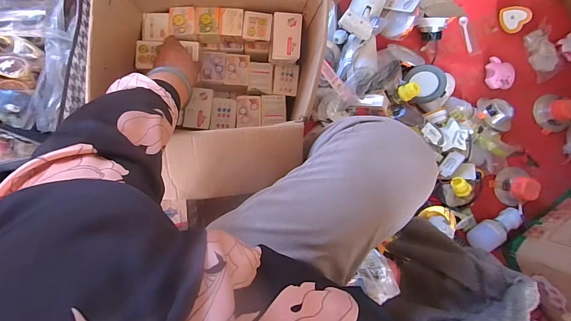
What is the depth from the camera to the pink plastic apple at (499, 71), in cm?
83.7
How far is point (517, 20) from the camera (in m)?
0.843
